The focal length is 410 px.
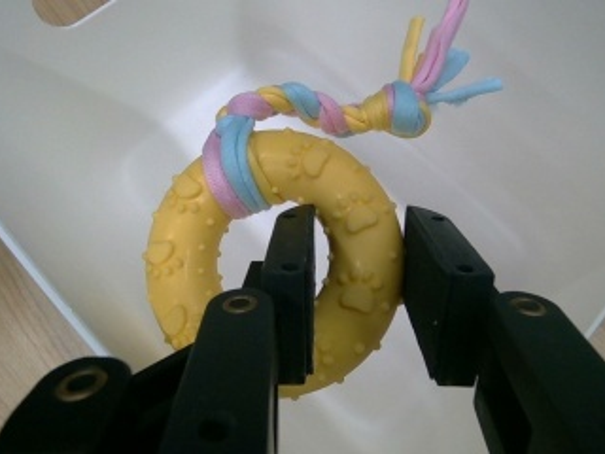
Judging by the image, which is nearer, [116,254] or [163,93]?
[116,254]

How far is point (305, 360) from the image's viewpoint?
0.078 m

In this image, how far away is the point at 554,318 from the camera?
0.064 m

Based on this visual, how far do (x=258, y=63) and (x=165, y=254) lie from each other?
216 mm

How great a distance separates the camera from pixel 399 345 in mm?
227

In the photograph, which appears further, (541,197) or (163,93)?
(163,93)

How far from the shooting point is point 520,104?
0.607ft

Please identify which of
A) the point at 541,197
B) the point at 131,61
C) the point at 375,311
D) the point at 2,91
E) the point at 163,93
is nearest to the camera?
the point at 375,311

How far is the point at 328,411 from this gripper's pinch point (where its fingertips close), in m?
0.140

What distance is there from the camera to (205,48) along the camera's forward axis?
0.259m

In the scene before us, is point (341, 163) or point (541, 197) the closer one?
point (341, 163)

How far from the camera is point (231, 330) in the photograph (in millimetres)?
65

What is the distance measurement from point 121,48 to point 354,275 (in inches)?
7.76

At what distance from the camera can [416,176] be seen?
0.251 m

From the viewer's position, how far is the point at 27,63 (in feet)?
0.634

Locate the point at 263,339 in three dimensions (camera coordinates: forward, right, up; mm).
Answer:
(62, -6, -17)

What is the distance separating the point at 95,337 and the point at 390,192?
19.6 centimetres

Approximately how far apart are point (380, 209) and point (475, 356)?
0.038 metres

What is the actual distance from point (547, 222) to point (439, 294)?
17.7 cm

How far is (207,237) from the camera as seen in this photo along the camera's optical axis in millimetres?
101

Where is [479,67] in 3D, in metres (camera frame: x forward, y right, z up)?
(0.189, 0.084, 0.076)

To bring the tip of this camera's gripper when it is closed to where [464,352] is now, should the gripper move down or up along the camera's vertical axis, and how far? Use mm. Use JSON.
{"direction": "down", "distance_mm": 17}

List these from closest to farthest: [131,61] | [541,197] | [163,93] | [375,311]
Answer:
[375,311] → [541,197] → [131,61] → [163,93]

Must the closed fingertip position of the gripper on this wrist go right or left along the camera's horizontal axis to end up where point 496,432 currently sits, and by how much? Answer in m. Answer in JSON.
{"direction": "right", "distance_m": 0.017}

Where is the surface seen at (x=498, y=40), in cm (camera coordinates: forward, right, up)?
(17.3, 8.5, 8.1)

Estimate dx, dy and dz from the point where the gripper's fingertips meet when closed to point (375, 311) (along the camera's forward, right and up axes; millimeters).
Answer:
(-19, 1, -13)
